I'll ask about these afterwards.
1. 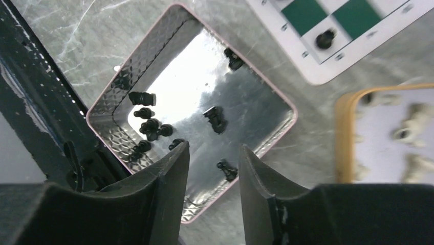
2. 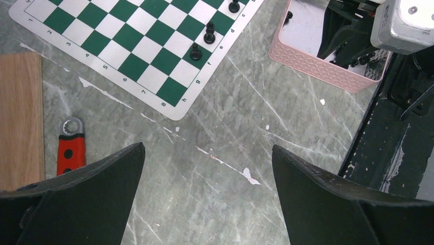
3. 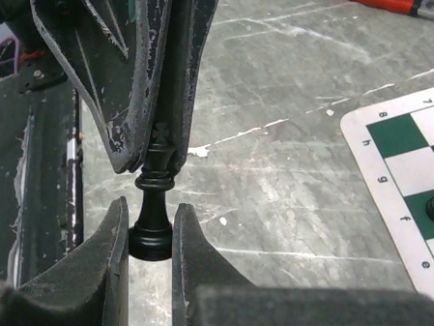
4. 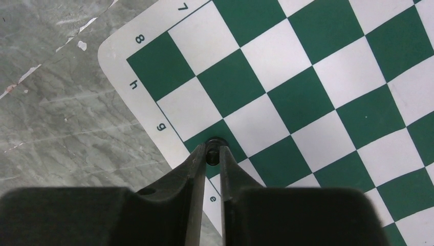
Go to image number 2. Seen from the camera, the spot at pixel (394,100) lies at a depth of 0.37 m.
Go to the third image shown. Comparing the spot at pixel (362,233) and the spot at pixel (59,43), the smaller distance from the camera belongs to the spot at pixel (59,43).
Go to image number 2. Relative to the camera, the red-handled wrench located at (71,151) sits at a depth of 0.31 m.
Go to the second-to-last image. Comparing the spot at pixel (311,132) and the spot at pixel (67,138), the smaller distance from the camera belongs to the spot at pixel (311,132).
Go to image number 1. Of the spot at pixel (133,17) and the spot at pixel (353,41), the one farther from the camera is the spot at pixel (133,17).
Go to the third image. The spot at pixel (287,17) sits 0.49 m from the camera.
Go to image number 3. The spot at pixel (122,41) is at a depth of 0.14 m.
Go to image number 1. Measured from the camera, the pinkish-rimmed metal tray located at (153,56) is 0.27 m away.
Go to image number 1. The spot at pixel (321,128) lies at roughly 0.25 m from the camera.
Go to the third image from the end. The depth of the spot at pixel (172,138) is 0.34 m.
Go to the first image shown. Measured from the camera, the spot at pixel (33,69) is 0.32 m away.
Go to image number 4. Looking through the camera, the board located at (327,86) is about 0.16 m away.
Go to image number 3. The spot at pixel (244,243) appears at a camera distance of 0.35 m.
